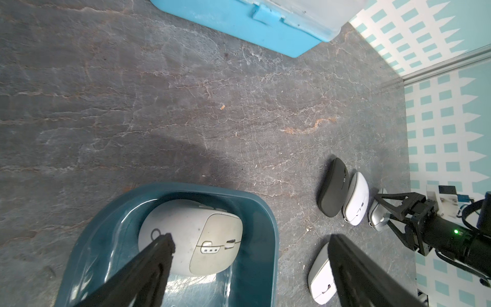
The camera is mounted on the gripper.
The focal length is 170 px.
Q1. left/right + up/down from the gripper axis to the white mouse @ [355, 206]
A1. Right: 220 mm; down: 168 mm.

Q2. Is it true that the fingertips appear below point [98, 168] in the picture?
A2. Yes.

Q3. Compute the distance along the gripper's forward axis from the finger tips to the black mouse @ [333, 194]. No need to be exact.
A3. About 184 mm.

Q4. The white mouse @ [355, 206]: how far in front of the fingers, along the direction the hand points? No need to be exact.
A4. About 200 mm.

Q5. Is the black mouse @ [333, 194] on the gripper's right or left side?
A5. Right.

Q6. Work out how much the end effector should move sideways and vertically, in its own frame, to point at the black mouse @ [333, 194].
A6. Right: 157 mm; down: 124 mm.

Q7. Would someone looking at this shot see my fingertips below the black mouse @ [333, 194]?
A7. Yes.

